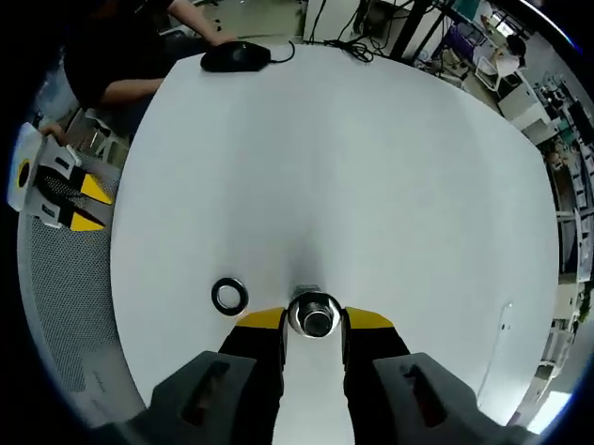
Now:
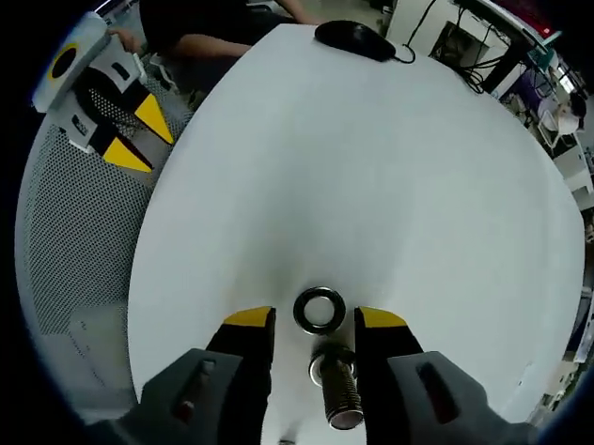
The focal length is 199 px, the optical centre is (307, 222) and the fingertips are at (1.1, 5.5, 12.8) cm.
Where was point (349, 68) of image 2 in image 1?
[236, 86]
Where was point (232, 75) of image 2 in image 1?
[144, 127]
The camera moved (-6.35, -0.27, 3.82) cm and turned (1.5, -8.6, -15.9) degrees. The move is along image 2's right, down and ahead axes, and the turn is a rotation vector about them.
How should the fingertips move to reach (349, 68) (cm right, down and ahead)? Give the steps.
In image 1: (236, 86)
Lens distortion: too large to triangulate
Estimated depth ≈ 17.7 cm
Right of the camera ≈ 4.9 cm
Down from the camera ≈ -18.1 cm
Offset = (right, down, depth) − fingertips = (4.9, -18.1, 17.7) − (1.1, 5.5, 12.8) = (3.8, -23.6, 4.9) cm
Between the fingers? no
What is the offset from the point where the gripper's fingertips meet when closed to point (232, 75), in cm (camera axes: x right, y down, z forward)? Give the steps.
In image 1: (144, 127)
Lens distortion: too large to triangulate
Estimated depth ≈ 17.9 cm
Right of the camera ≈ -9.1 cm
Down from the camera ≈ -17.8 cm
Offset = (right, down, depth) − fingertips = (-9.1, -17.8, 17.9) − (1.1, 5.5, 12.8) = (-10.2, -23.3, 5.1) cm
Between the fingers? no
